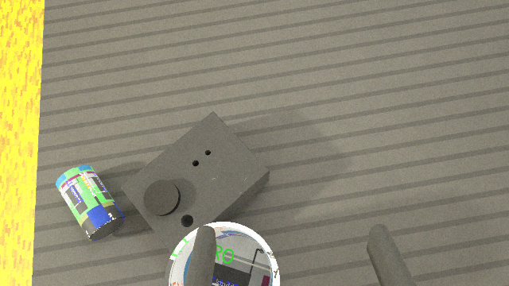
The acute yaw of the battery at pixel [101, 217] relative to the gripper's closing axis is 51 degrees.
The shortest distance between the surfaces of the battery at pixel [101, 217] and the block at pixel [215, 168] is 1.7 centimetres.
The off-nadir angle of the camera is 18 degrees.
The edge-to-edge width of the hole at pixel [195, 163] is 0.5 centimetres.
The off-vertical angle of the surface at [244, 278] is 90 degrees.
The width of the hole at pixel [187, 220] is 1.0 centimetres.
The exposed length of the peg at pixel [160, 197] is 0.7 centimetres.
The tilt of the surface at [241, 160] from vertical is 90 degrees.
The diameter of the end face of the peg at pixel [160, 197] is 2.8 centimetres.
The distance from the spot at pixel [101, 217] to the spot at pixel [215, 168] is 10.5 centimetres.
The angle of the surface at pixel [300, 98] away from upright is 90 degrees.
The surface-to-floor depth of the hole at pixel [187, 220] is 1.2 centimetres.
